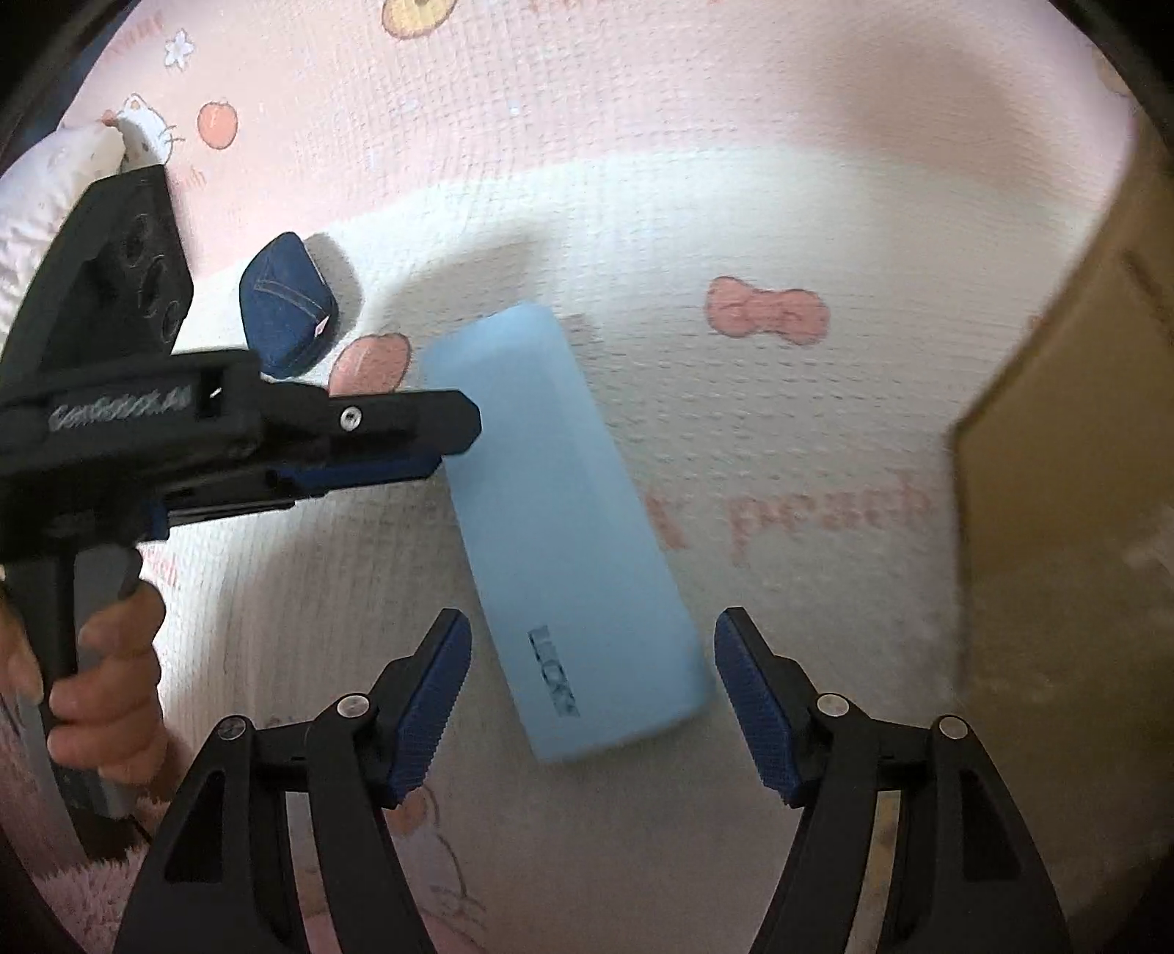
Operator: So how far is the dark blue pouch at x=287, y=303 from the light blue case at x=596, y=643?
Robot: Straight line: 26.8 cm.
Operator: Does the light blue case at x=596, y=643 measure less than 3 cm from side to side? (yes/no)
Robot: no
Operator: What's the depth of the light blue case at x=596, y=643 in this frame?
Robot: The depth is 13.2 cm.
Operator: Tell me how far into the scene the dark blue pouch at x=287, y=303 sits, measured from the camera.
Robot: Roughly 22.0 cm.
